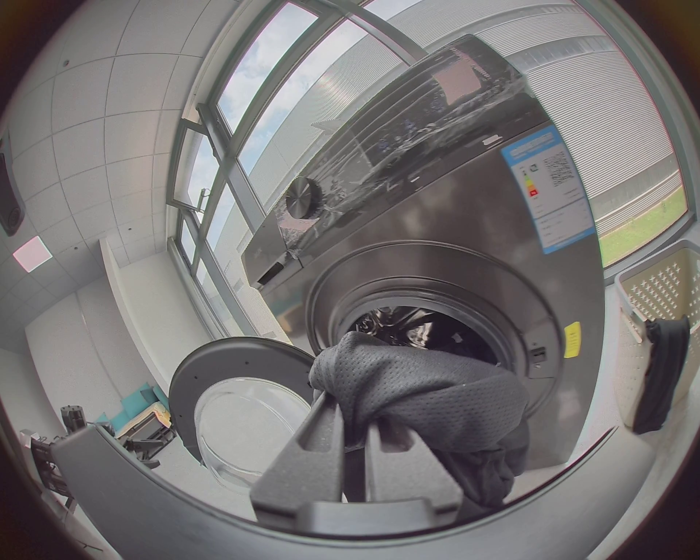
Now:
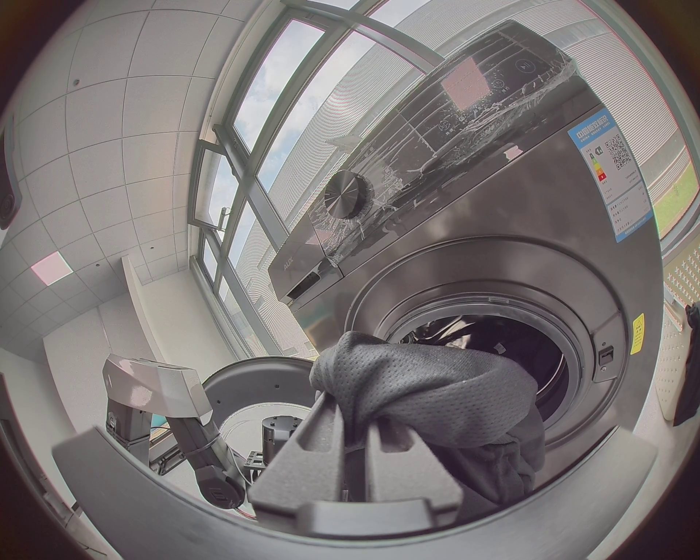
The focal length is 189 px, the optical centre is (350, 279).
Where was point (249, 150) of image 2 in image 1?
[232, 131]
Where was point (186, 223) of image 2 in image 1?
[165, 203]
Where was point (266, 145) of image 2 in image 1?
[250, 125]
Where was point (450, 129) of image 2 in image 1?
[387, 148]
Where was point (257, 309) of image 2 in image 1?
[235, 292]
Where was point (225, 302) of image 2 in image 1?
[203, 285]
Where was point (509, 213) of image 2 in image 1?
[437, 222]
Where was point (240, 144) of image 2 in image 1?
[223, 124]
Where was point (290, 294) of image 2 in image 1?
[260, 280]
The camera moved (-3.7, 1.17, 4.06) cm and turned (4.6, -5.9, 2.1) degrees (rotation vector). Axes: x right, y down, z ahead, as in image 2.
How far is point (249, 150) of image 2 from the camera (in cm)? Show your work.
In image 1: (232, 131)
Lens distortion: too large to triangulate
Depth ~ 142.4 cm
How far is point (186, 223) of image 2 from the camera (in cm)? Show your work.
In image 1: (165, 203)
Lens distortion: too large to triangulate
Depth ~ 236.3 cm
